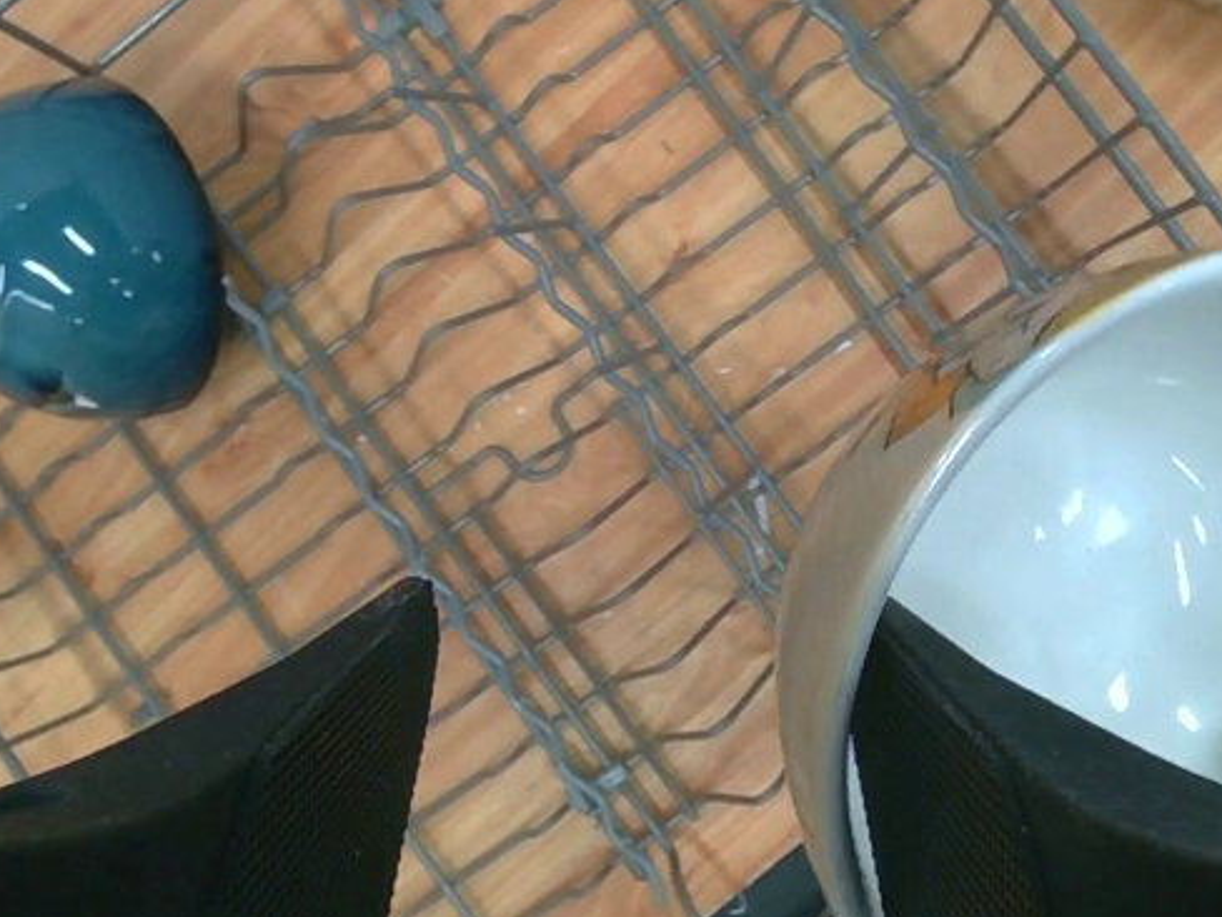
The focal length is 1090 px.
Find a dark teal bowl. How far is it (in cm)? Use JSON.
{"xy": [56, 269], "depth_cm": 34.1}
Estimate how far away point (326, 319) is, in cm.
43.6
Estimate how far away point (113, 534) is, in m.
0.447
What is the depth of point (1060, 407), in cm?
16.5
